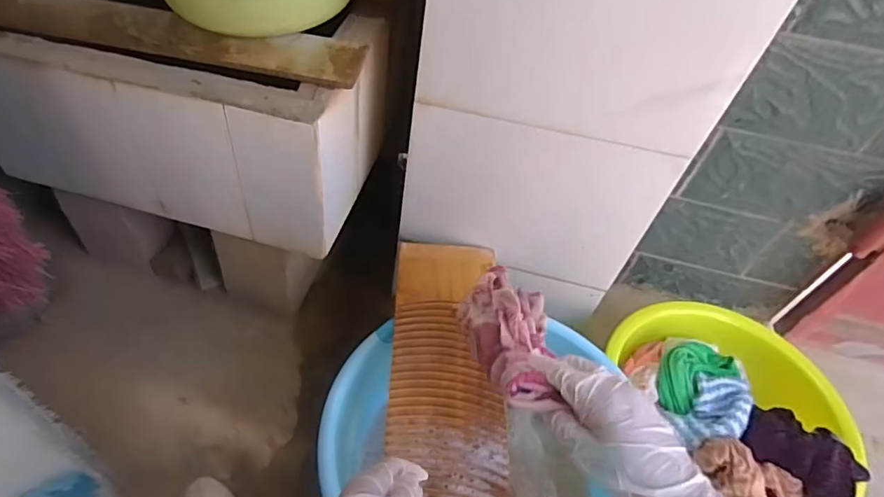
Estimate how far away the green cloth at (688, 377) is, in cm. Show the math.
Endpoints: (656, 375), (743, 375)
Physical size ~ 13.8 cm
Apparent size = 743 - 656 = 87 px
Focal length ~ 520 px
Depth = focal length * physical size / apparent size = 520 * 13.8 / 87 = 82.5 cm
